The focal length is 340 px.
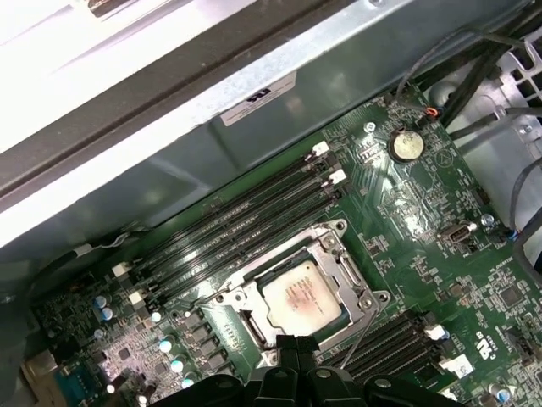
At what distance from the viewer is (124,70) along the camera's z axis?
24.9cm

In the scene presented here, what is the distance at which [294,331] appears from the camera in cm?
21.6

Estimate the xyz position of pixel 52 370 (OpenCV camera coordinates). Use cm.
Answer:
(-13.8, 10.2, 20.9)

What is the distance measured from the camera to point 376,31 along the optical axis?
11.9 centimetres

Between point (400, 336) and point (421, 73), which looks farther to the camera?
point (421, 73)

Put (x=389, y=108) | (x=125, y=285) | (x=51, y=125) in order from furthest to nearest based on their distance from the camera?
(x=389, y=108) → (x=125, y=285) → (x=51, y=125)

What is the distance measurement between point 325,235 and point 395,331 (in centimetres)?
7.8

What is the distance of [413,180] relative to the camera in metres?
0.23

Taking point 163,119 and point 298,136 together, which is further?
point 298,136

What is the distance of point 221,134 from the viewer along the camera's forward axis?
13.1 cm

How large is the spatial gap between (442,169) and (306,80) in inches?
5.69

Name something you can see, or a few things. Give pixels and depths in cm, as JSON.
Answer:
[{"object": "green board", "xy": [407, 211], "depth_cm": 22.6}, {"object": "cpu", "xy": [300, 297], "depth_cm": 21.6}, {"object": "cover", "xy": [340, 259], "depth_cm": 21.8}]

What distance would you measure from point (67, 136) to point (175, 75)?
0.095ft

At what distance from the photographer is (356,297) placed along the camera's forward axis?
0.711 ft

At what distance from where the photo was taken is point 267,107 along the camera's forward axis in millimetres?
133

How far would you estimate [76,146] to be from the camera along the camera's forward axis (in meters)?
0.08

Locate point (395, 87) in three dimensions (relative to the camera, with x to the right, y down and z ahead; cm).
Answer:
(8.4, -8.1, 22.5)

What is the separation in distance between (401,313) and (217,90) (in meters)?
0.20
